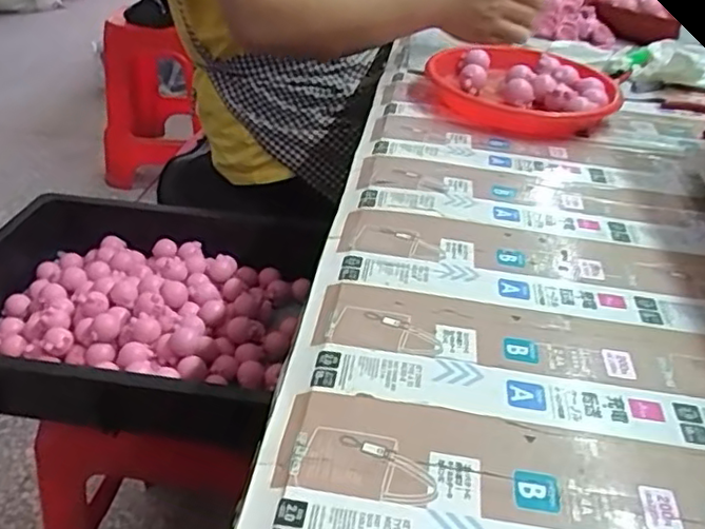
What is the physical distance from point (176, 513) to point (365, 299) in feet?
2.969

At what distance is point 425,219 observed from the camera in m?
0.491

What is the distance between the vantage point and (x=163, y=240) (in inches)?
33.72

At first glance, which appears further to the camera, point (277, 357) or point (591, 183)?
point (277, 357)

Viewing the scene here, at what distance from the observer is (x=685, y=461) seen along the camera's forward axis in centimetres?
32.4

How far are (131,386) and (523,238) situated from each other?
369 millimetres

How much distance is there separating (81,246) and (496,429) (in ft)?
2.415

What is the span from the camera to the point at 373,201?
1.675ft

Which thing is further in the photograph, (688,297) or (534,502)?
(688,297)

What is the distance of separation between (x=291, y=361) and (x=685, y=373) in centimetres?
22.6

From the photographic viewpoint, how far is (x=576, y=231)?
509 millimetres

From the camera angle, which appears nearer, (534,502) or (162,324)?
(534,502)

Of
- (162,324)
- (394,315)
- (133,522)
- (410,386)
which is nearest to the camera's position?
(410,386)

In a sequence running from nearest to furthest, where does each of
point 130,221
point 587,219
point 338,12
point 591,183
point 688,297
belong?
1. point 688,297
2. point 587,219
3. point 591,183
4. point 338,12
5. point 130,221

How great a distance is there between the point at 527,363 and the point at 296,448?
14.4 centimetres

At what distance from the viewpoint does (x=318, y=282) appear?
1.412 ft

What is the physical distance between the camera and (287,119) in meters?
1.012

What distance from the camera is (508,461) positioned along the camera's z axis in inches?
12.26

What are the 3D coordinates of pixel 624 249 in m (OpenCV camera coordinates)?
(0.201, -0.011, 0.491)

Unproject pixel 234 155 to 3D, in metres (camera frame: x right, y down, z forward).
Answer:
(-0.187, -0.173, 1.053)

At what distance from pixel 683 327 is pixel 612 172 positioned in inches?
9.40

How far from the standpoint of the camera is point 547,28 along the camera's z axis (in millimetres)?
988

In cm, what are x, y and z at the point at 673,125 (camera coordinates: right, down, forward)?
(35.4, -15.3, 73.1)
